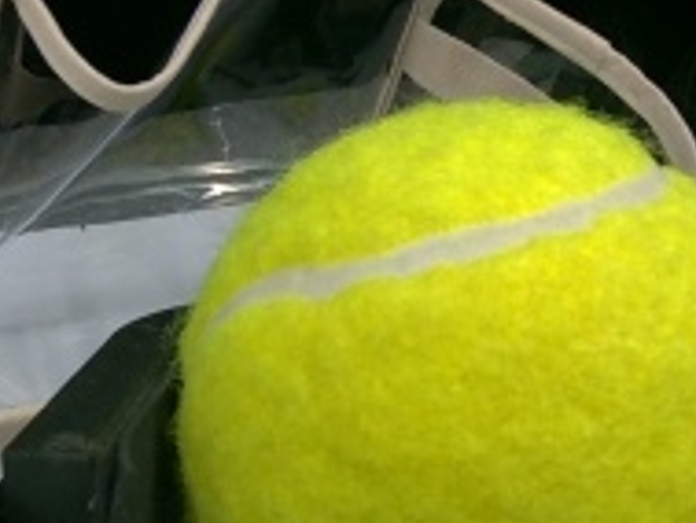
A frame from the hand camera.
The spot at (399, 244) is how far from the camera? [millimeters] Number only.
69
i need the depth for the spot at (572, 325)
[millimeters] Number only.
64
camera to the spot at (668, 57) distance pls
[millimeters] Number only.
1380
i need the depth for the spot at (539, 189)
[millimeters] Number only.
70
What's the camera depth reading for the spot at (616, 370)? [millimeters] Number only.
64
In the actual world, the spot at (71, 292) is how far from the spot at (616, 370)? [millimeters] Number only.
405
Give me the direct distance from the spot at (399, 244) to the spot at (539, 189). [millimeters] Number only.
13
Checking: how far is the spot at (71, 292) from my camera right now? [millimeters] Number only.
433
